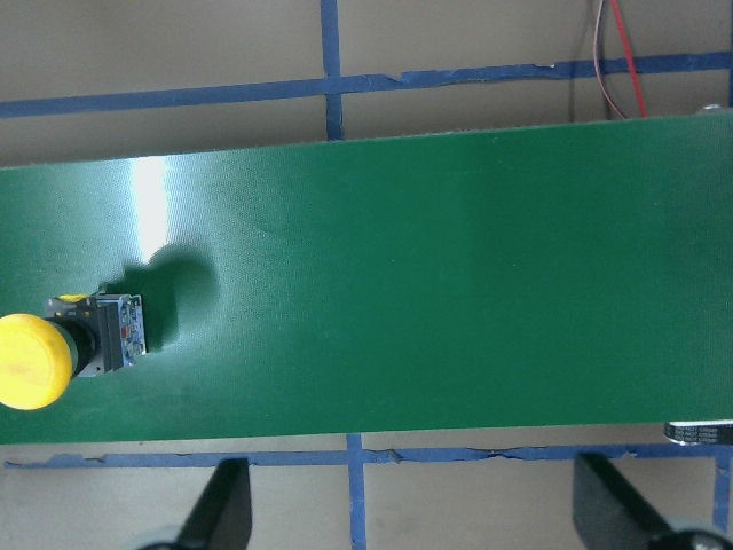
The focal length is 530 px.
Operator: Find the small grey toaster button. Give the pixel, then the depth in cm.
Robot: Not in the image
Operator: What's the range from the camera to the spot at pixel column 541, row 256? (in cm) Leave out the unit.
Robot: 26.0
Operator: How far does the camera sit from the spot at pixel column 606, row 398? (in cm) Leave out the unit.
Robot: 26.7
